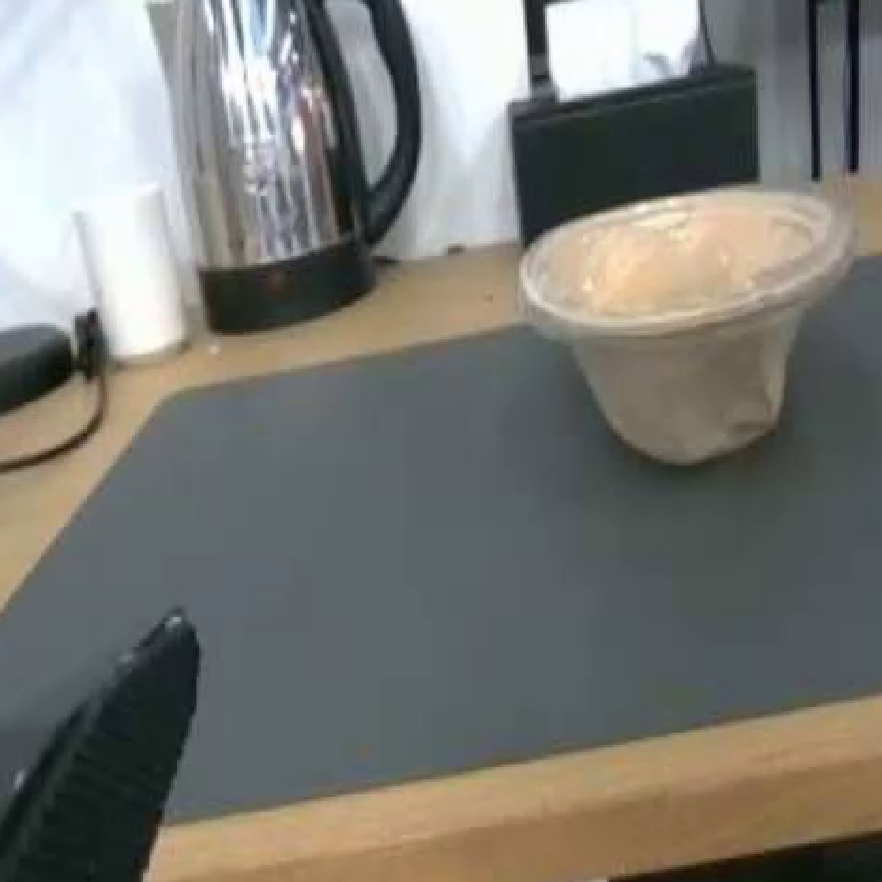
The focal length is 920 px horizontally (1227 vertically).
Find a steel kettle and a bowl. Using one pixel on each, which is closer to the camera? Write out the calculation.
Steel kettle: pixel (288, 217), depth ≈ 72.5 cm
Bowl: pixel (683, 345), depth ≈ 35.0 cm
Depths: 35.0 < 72.5
Answer: bowl
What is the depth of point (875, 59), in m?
2.668
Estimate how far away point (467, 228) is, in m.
0.871
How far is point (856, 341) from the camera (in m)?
0.494
